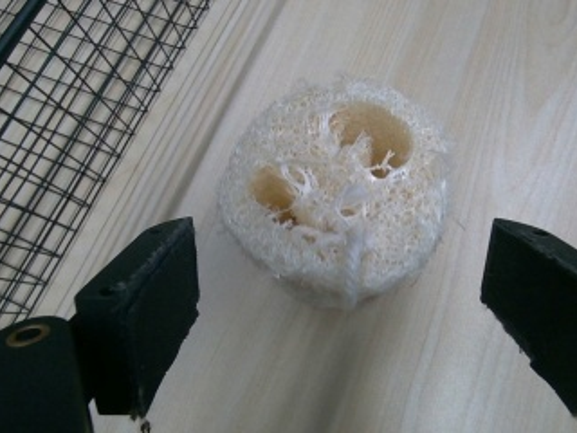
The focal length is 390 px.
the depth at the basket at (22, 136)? 20.1 centimeters.
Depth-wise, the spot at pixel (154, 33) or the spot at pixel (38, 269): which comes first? The spot at pixel (38, 269).
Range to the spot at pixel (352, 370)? 15.9 centimeters.
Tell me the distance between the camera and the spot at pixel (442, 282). 16.5 centimeters.
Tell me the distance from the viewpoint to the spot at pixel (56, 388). 5.3 centimeters.
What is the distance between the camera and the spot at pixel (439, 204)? 9.0 centimeters.
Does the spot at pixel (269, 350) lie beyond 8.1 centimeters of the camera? Yes.
